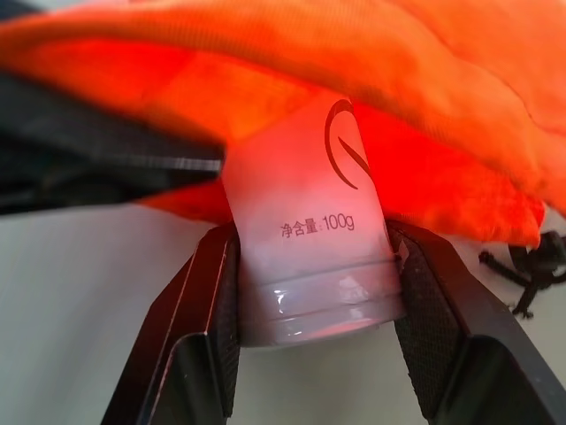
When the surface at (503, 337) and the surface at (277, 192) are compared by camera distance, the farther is the surface at (277, 192).
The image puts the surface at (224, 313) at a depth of 3 inches.
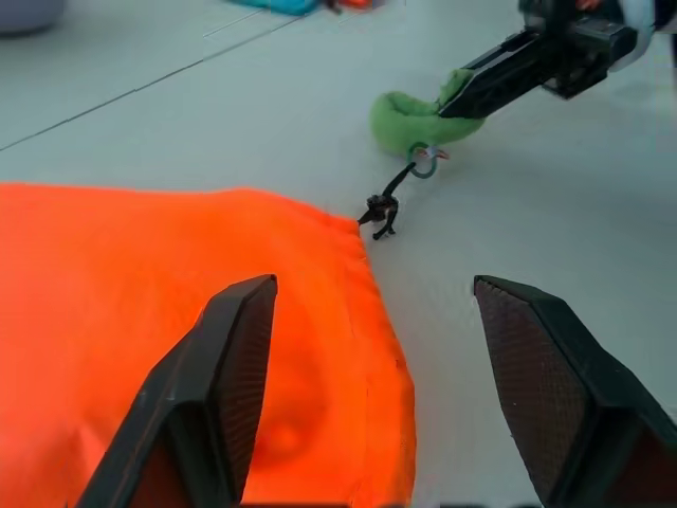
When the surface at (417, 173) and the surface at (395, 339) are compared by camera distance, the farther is the surface at (417, 173).
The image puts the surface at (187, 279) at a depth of 6 inches.
